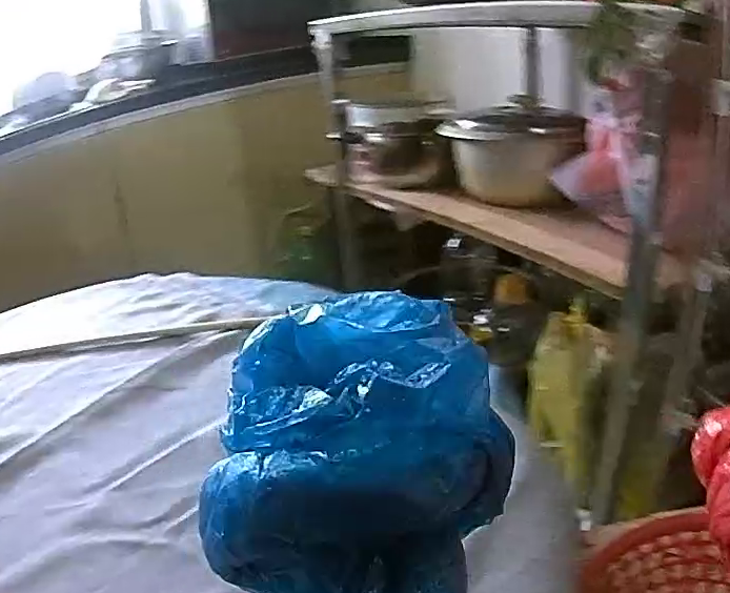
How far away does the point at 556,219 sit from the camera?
871mm

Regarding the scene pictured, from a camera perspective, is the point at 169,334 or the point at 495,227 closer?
the point at 169,334

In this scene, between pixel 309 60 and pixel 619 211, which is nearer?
pixel 619 211

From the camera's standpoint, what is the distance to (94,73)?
5.865ft

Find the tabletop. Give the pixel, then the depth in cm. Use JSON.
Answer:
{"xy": [75, 494], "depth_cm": 40.3}

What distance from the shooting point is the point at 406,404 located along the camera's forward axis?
0.368 feet

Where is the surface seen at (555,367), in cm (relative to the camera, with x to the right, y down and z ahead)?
(25.6, 8.9, 84.0)

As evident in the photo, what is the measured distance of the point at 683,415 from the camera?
0.665 m

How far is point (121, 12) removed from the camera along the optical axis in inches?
77.00

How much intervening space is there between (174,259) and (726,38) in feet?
4.694

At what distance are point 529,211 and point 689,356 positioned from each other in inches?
13.35

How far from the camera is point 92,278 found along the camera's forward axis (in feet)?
5.150

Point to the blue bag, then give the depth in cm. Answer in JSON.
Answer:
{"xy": [359, 452], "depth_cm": 10.9}

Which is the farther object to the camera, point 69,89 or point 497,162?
point 69,89

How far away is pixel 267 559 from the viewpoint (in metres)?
0.111

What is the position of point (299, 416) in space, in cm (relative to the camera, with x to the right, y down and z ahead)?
(-1.2, 2.1, 11.2)

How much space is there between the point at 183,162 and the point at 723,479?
1.588 metres

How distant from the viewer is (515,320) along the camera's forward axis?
94.7 cm

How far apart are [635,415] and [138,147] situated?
1326mm
